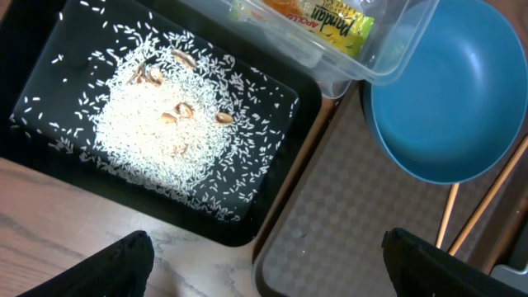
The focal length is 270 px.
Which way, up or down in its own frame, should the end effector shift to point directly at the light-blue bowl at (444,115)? Down
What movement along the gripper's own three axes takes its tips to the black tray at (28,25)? Left by 20.7 centimeters, up by 6.7 centimeters, forward by 18.5 centimeters
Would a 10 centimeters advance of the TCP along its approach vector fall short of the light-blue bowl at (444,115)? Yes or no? Yes
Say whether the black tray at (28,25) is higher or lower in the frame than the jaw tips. Higher
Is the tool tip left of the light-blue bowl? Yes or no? Yes
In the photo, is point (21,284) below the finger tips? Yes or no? Yes
